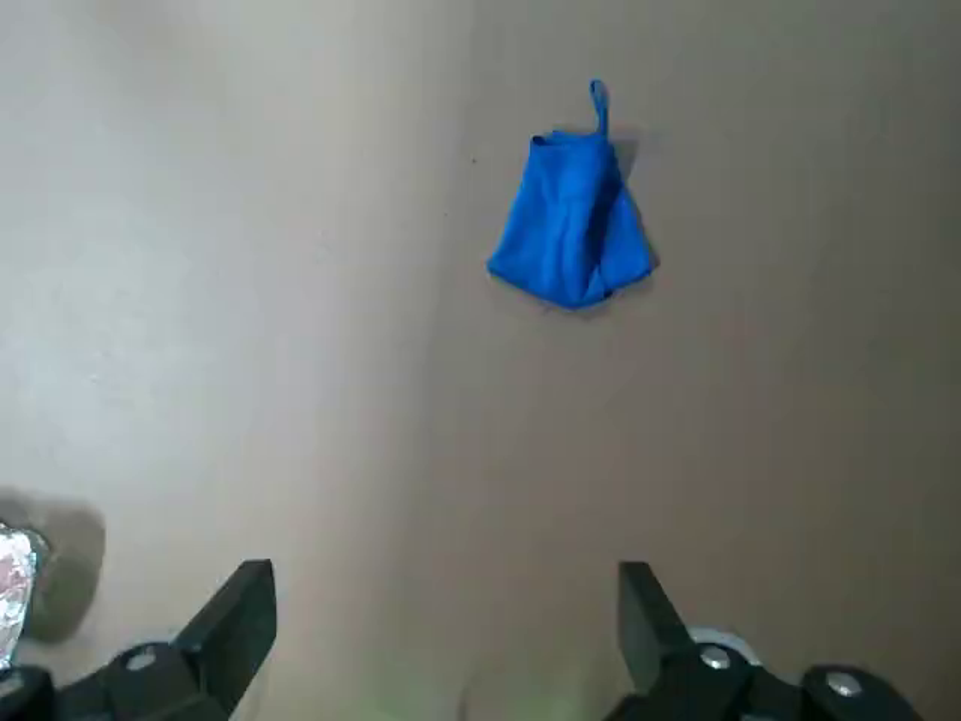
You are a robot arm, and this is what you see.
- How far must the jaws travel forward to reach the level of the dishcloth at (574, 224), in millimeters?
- 402 mm
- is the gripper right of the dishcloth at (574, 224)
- no
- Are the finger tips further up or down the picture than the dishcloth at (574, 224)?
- down
